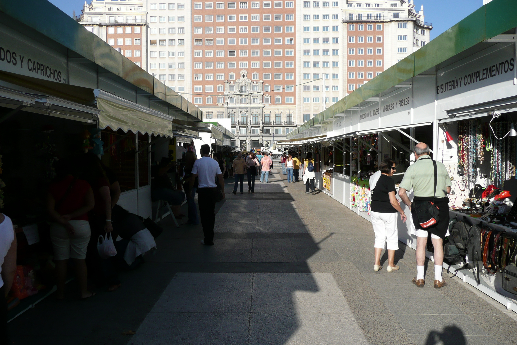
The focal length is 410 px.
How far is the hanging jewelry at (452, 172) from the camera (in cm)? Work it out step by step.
Opposite edges: (453, 164), (451, 181)
Real size ≈ 27.8 cm
Apparent size = √((453 − 451)² + (181 − 164)²) = 17 px
Depth = focal length × real size / apparent size = 410 × 27.8 / 17 = 670.5 cm
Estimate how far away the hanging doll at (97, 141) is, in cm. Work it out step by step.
Opposite edges: (95, 128), (98, 154)
Real size ≈ 38.5 cm
Apparent size = √((98 − 95)² + (154 − 128)²) = 26 px
Depth = focal length × real size / apparent size = 410 × 38.5 / 26 = 607.1 cm
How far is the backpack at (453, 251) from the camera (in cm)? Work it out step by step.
Opposite edges: (447, 236), (462, 261)
Real size ≈ 37.9 cm
Apparent size = √((462 − 447)² + (261 − 236)²) = 29 px
Depth = focal length × real size / apparent size = 410 × 37.9 / 29 = 535.8 cm
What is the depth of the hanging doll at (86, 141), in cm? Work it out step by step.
Opposite edges: (85, 130), (87, 151)
Real size ≈ 30.7 cm
Apparent size = √((87 − 85)² + (151 − 130)²) = 21 px
Depth = focal length × real size / apparent size = 410 × 30.7 / 21 = 599.4 cm
